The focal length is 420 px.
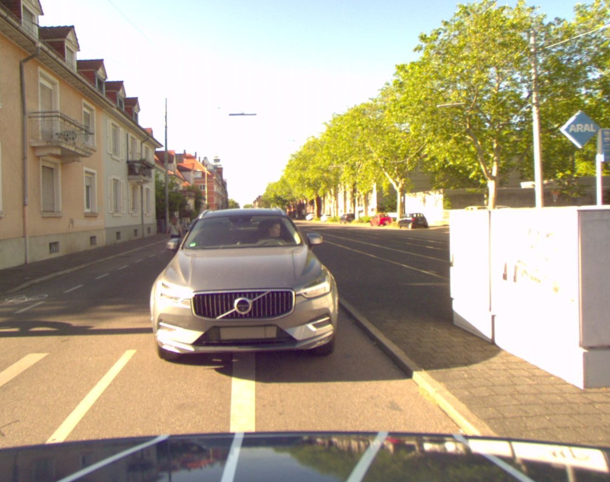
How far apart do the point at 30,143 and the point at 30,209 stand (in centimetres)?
223

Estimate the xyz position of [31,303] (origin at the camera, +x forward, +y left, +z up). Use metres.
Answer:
(8.17, 5.79, -1.31)

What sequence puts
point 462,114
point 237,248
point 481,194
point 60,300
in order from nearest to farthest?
1. point 237,248
2. point 60,300
3. point 462,114
4. point 481,194

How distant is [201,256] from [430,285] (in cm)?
513

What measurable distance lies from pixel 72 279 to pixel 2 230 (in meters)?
2.81

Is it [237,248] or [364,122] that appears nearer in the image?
[237,248]

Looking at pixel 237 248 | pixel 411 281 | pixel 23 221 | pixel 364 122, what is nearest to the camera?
pixel 237 248

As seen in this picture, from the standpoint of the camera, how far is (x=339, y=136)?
4951cm

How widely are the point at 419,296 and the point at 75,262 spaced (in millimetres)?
12084

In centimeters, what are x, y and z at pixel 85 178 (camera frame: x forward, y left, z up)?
(1806, 1019, 283)

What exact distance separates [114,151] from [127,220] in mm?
4363

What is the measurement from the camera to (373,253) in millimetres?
16035

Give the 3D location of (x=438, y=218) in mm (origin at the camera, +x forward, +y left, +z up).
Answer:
(45448, -12870, 2395)

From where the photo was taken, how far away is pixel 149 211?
31.5 metres

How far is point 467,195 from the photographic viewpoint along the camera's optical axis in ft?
153

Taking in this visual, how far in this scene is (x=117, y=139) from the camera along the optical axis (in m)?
23.3

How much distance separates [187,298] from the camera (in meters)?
3.85

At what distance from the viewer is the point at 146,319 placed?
402 cm

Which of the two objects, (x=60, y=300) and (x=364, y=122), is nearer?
(x=60, y=300)

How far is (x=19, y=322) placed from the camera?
6.60 metres

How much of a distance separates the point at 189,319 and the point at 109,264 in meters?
12.6

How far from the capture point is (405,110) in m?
30.1

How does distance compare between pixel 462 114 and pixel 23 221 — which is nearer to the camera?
pixel 23 221
